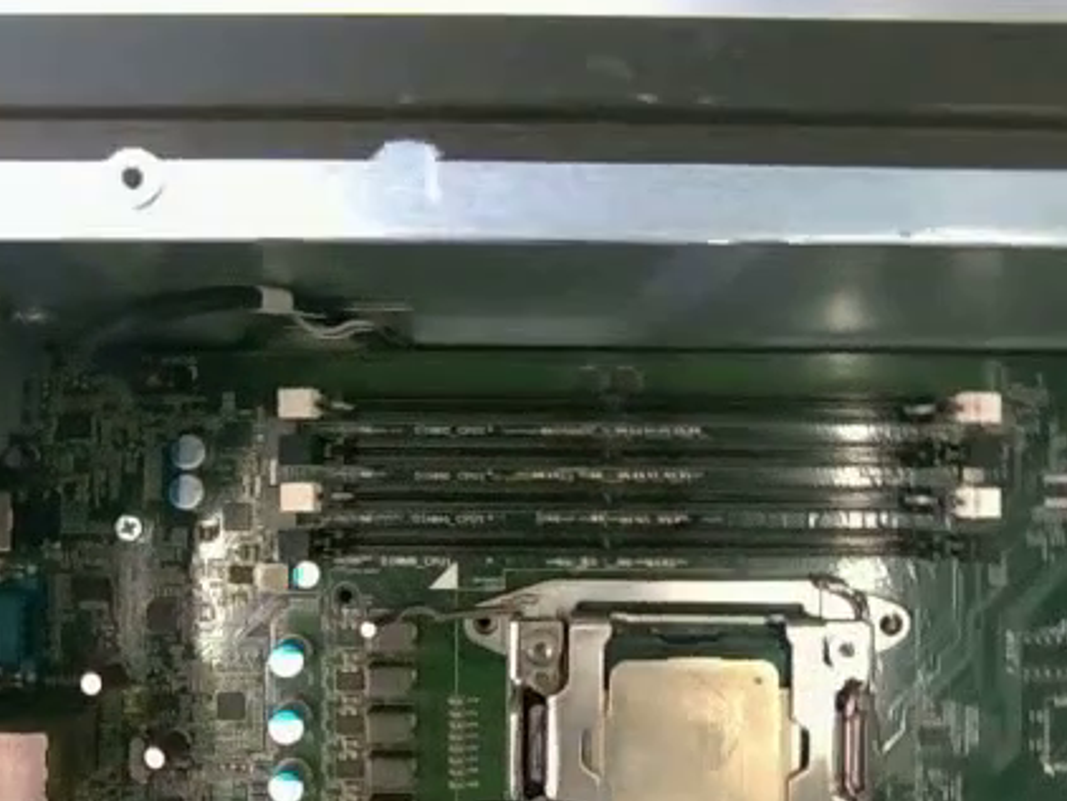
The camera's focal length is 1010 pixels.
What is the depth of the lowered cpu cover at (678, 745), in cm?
22.9
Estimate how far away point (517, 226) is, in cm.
8.4
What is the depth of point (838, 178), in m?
0.084
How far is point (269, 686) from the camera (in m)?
0.231
